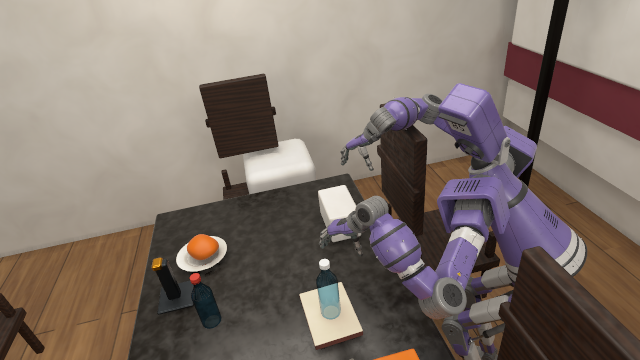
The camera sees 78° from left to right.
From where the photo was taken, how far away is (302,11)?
2.625 meters

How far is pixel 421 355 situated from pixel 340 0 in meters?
2.262

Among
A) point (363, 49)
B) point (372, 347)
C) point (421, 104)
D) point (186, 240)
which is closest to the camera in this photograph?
point (372, 347)

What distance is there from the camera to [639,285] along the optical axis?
2.234 metres

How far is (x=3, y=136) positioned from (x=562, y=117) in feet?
12.348

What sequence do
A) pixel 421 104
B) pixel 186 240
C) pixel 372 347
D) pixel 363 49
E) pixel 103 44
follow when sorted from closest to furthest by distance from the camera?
1. pixel 372 347
2. pixel 421 104
3. pixel 186 240
4. pixel 103 44
5. pixel 363 49

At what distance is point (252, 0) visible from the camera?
8.278 feet

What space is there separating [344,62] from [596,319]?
2.415 meters

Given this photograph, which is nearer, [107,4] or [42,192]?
[107,4]

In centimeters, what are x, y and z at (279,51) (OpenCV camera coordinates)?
(-27.9, -88.4, 272.5)

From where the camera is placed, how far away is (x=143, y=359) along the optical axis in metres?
1.280

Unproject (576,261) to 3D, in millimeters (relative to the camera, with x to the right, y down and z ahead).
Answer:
(812, 258, 1254)

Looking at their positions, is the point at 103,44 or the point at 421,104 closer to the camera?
the point at 421,104

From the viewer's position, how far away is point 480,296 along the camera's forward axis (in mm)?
1799

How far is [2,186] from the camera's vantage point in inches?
109.21

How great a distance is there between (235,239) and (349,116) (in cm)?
167.8

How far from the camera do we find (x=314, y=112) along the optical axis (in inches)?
118.82

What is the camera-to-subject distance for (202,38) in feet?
8.439

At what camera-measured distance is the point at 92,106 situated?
2.635 m

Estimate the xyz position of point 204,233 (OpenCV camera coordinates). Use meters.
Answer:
(-0.522, 0.242, 1.788)

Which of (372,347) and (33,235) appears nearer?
(372,347)

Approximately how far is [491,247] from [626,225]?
139.6cm

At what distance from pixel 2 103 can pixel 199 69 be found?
123.5 centimetres
